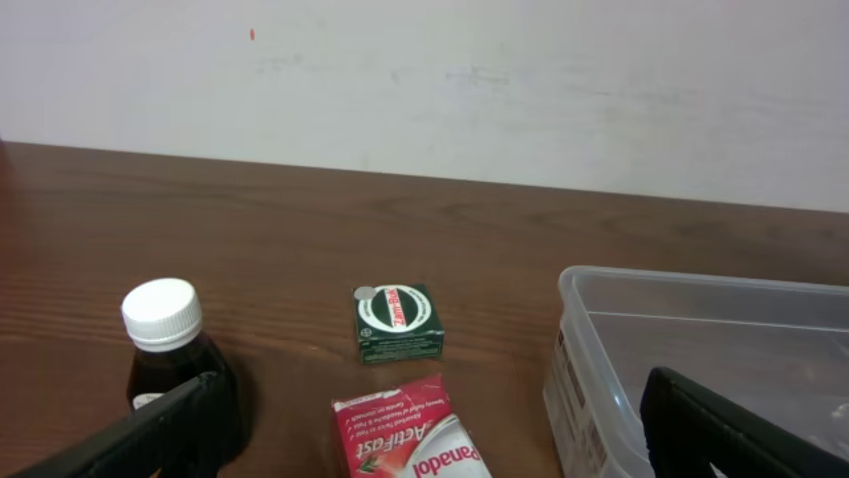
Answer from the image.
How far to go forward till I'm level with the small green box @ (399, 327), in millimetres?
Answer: 189 millimeters
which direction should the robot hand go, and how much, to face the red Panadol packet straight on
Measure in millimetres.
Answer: 11 millimeters left, 128 millimeters down
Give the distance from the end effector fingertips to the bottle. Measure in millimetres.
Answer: 159 millimeters
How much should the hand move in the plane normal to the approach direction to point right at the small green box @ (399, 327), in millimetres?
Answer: 20 millimeters left, 128 millimeters down
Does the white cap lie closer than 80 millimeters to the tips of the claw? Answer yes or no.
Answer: no
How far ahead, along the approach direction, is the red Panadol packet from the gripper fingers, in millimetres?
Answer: 91 millimeters
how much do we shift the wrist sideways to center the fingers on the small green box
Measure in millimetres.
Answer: 20 millimeters left
